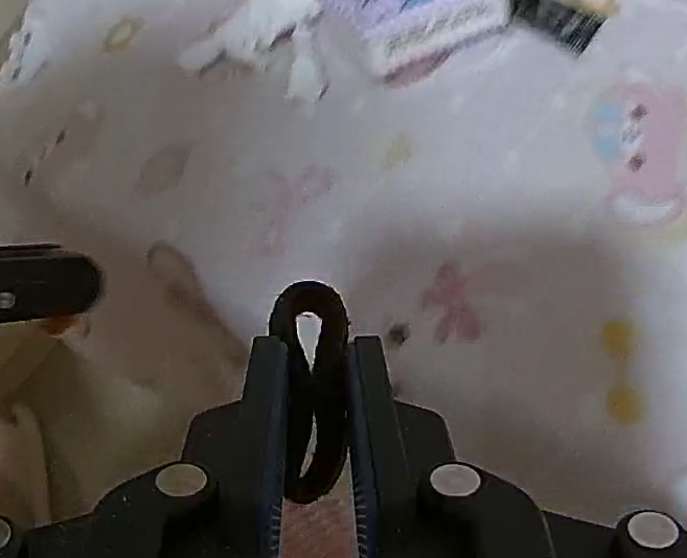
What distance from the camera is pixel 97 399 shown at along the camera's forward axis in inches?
27.39

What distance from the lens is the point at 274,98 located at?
279 mm

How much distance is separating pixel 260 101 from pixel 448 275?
0.13 m

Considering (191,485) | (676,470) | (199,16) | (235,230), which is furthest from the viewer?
(199,16)

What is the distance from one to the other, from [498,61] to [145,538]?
0.25 meters

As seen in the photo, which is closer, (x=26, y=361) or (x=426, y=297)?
(x=426, y=297)

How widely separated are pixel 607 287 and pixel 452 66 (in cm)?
12.9

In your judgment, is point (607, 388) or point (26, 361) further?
point (26, 361)

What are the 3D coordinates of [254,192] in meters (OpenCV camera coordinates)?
(-0.034, -0.033, 0.245)

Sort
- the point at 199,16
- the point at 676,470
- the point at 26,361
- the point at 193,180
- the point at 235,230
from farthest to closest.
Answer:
the point at 26,361, the point at 199,16, the point at 193,180, the point at 235,230, the point at 676,470

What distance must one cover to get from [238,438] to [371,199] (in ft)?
0.50

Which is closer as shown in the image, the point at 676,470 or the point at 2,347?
the point at 676,470

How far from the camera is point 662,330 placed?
0.18 m

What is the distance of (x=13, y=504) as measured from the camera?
0.57 meters

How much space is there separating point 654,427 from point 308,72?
0.687 feet

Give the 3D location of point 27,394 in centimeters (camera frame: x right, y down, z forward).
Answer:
(-38.1, 15.1, 71.1)

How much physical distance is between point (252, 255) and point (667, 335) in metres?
0.14

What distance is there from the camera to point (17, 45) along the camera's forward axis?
34.5 centimetres

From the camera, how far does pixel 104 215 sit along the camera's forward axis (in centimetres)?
25.3

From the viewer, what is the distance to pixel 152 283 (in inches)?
9.64

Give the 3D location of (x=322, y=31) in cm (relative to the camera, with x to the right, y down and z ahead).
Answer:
(-1.0, -12.1, 29.9)

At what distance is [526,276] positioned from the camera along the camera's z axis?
0.658 feet

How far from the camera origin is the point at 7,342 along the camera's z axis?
68.0 centimetres
